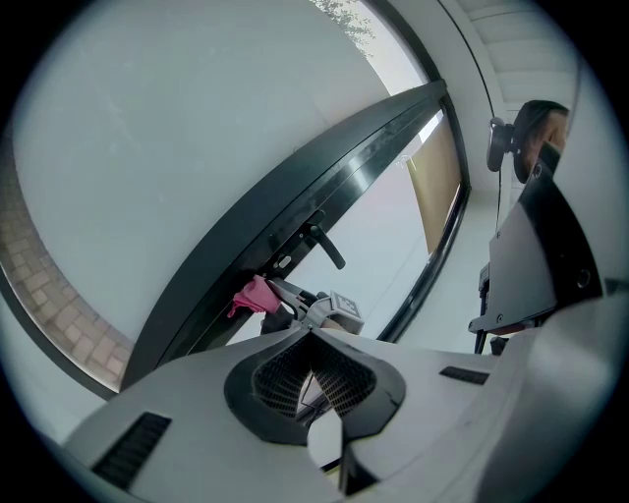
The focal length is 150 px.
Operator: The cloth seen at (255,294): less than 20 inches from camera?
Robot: yep
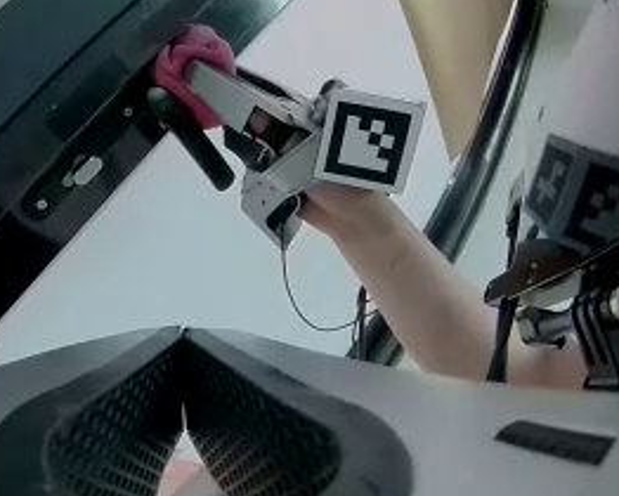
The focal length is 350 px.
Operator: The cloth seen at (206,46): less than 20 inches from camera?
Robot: yep
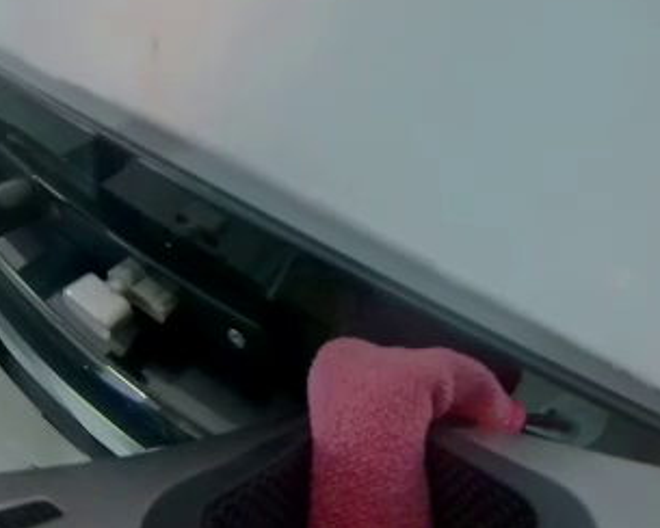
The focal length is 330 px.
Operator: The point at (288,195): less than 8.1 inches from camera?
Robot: yep
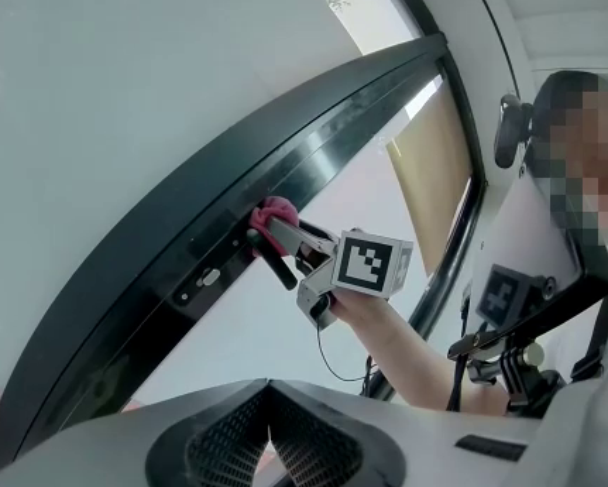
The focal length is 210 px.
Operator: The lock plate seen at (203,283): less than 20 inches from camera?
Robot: yep
